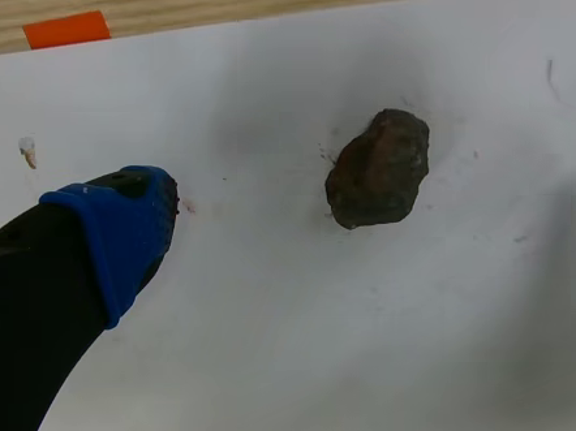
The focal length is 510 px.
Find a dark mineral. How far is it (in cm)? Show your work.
Position in the image: (379, 171)
Edges: (352, 228), (409, 114)
Apparent size = √((409 − 352)² + (228 − 114)²) = 127 px
Actual size ≈ 2.9 cm
Distance = focal length × actual size ÷ apparent size = 510 × 2.9 ÷ 127 = 11.6 cm
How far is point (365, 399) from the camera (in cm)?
16.2
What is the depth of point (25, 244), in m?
0.076
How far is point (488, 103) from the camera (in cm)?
12.0
